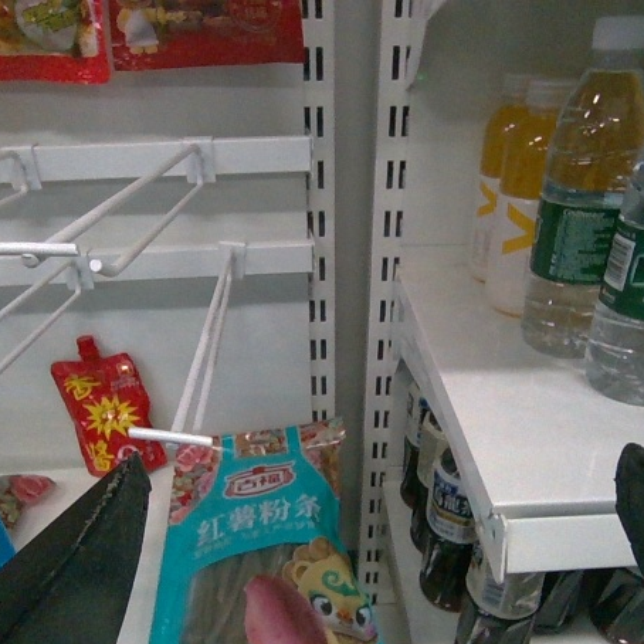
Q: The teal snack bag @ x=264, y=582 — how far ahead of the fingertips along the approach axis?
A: Around 24.3 cm forward.
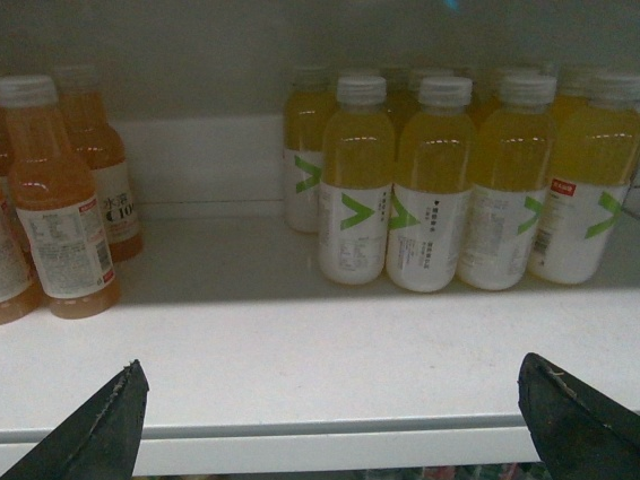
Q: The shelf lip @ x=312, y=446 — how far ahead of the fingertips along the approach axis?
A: Around 13.3 cm forward.
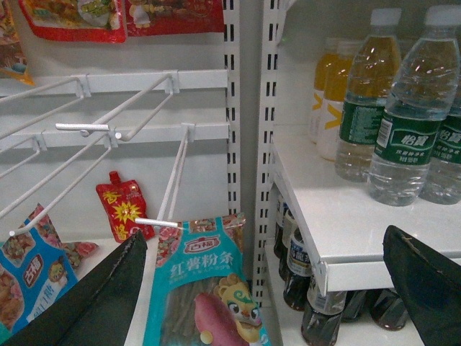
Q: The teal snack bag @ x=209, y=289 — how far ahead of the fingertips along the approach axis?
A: Around 25.5 cm forward.
